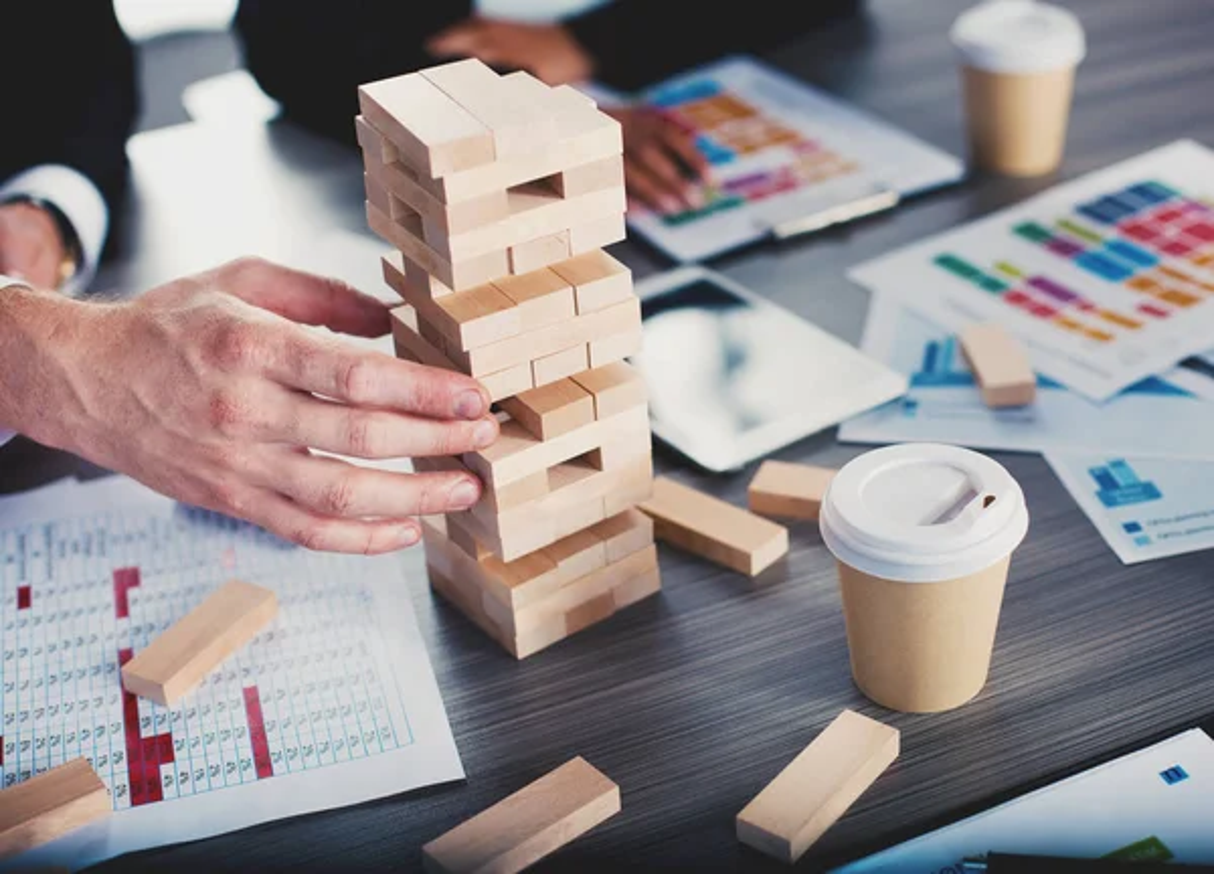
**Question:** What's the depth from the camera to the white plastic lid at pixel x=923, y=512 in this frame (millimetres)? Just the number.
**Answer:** 917

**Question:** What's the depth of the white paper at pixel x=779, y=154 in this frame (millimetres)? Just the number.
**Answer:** 1403

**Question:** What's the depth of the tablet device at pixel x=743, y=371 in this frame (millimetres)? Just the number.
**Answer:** 1176

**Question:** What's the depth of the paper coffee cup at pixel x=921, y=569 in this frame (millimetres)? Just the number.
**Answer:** 895

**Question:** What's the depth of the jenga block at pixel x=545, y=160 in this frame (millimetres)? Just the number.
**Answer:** 921

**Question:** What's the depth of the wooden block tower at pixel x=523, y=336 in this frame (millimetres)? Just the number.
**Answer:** 943

